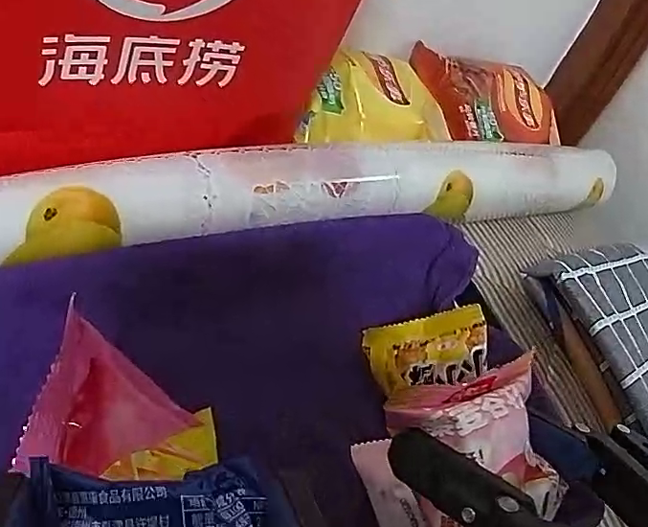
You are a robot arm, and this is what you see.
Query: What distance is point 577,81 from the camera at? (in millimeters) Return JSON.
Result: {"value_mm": 659}
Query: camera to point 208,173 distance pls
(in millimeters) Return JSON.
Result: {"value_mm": 262}
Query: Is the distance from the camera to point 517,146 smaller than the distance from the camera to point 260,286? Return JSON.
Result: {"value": false}
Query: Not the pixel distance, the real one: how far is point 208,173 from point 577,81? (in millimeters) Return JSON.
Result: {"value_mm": 578}
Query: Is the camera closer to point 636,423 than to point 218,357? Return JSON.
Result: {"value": false}
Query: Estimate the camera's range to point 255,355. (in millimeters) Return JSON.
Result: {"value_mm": 276}
